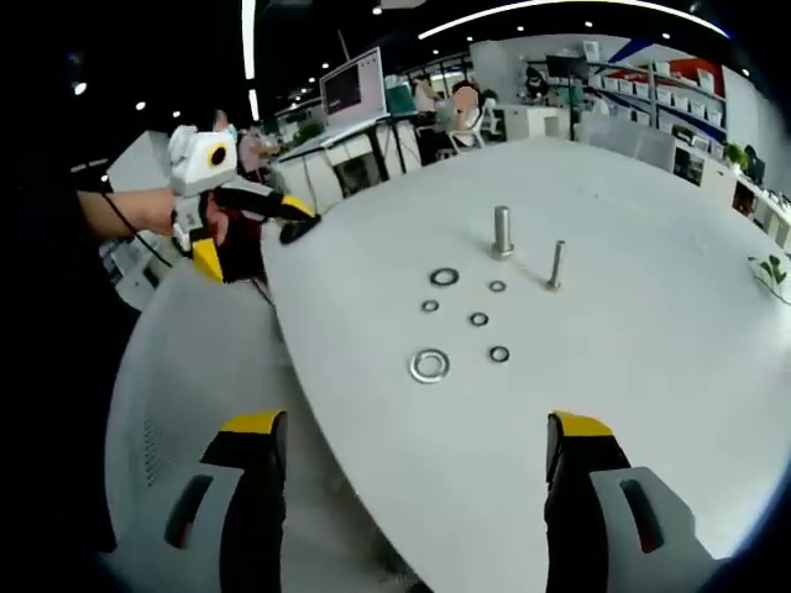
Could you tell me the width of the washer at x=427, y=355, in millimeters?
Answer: 35 millimetres
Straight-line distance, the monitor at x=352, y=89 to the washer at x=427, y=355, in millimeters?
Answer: 881 millimetres
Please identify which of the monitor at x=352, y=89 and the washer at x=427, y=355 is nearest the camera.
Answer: the washer
